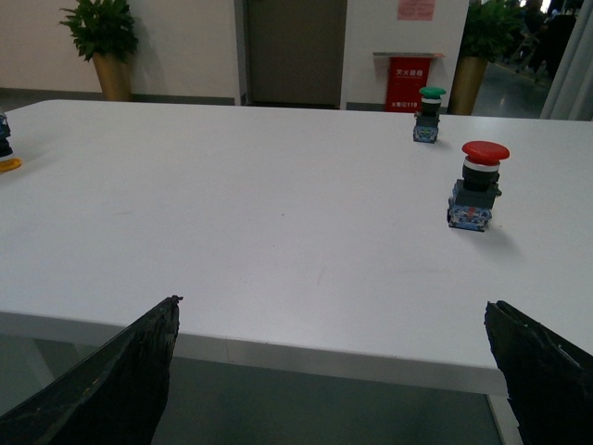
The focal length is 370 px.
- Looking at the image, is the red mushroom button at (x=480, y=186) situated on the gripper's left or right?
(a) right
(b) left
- a
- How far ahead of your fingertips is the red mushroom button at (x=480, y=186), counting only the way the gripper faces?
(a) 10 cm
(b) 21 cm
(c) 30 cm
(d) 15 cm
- b
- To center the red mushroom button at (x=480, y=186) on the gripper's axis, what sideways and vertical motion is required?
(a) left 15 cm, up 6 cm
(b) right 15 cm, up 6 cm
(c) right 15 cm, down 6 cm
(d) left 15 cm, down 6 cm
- c
